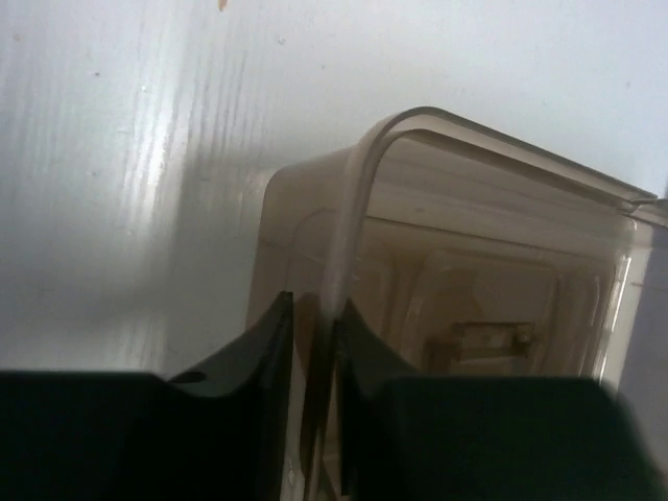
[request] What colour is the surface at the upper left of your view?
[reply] The surface is white.
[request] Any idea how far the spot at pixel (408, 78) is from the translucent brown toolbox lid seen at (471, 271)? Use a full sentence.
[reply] From the spot at pixel (408, 78) to the translucent brown toolbox lid seen at (471, 271) it is 5 inches.
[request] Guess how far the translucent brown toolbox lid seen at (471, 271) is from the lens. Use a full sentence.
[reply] Measured from the camera, the translucent brown toolbox lid seen at (471, 271) is 11 inches away.
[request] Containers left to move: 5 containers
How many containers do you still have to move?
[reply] 5 containers
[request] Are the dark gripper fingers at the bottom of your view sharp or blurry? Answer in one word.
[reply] Blurry
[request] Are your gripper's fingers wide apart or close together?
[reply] Close together
